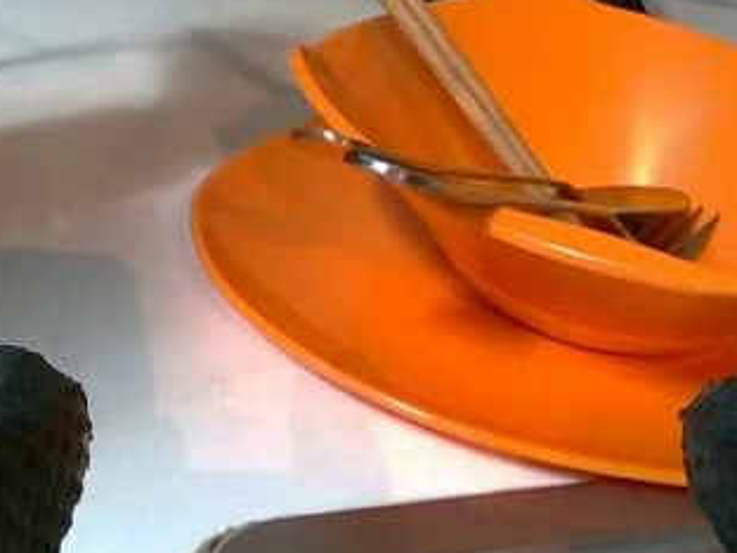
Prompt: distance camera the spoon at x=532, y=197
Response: ~8.9 inches

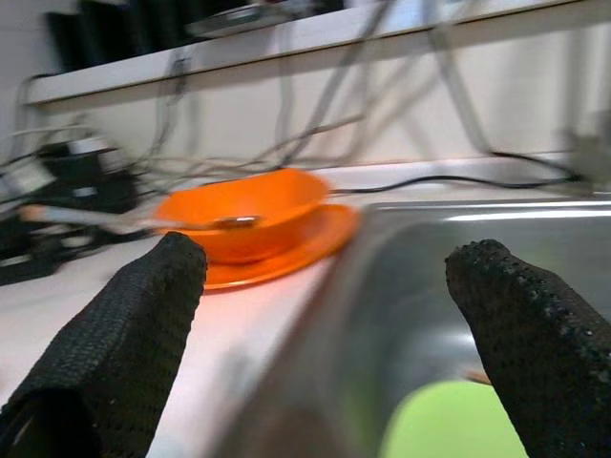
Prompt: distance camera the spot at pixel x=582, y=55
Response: ~16.9 inches

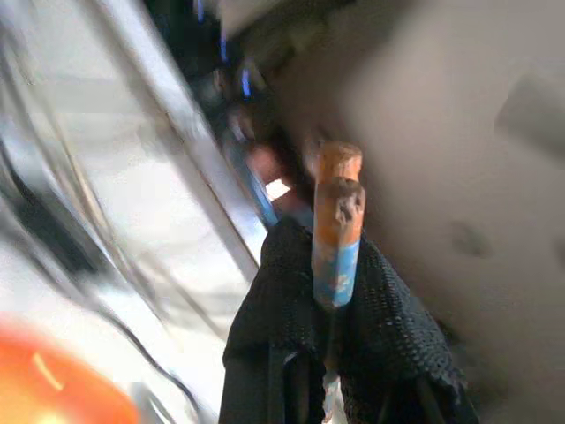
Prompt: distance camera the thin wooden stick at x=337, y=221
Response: ~2.3 inches

